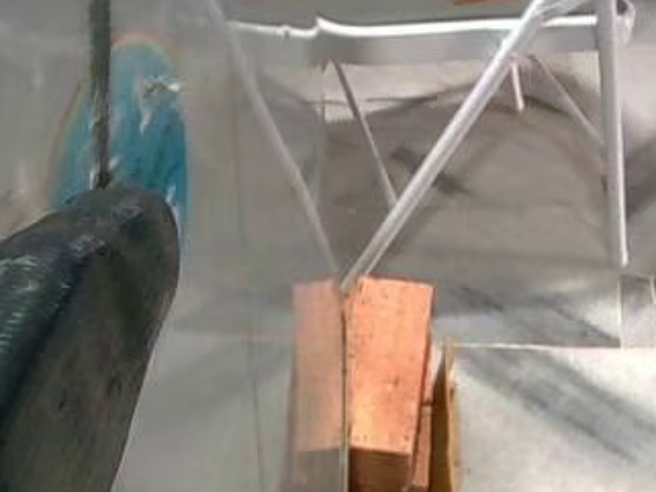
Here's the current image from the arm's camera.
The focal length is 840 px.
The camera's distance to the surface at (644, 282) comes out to 112.9 centimetres.
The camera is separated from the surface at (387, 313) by 85.5 centimetres.
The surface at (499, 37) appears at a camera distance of 87.1 centimetres.
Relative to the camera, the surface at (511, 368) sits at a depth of 103.4 centimetres.
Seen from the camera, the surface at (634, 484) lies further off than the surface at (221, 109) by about 66.1 centimetres.
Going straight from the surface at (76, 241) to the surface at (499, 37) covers 84.7 centimetres.
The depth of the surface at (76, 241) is 8.0 centimetres.
